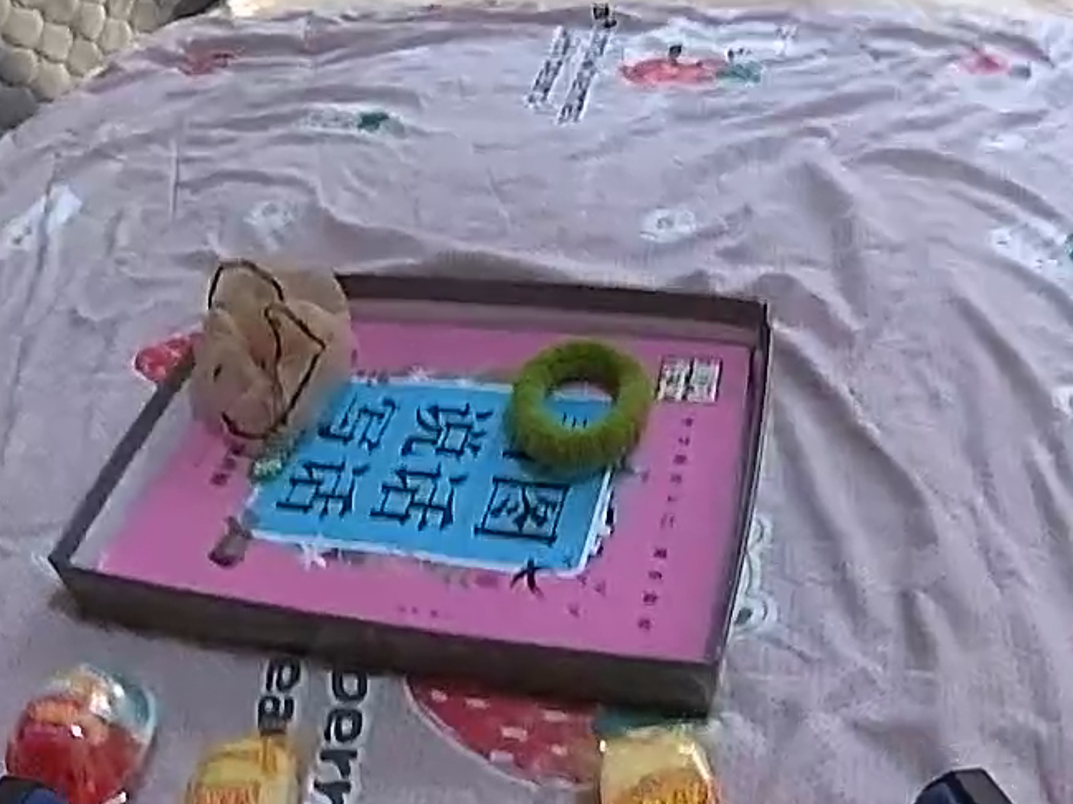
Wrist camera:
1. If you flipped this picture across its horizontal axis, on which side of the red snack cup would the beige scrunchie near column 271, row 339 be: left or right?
right
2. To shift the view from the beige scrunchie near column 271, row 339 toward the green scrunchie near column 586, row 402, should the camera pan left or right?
right
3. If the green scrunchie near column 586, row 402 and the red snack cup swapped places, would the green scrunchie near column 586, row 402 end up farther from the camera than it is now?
no
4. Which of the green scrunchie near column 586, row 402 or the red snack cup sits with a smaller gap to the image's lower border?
the red snack cup
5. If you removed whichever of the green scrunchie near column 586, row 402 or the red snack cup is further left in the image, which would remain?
the green scrunchie
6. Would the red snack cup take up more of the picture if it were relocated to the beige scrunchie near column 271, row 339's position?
no
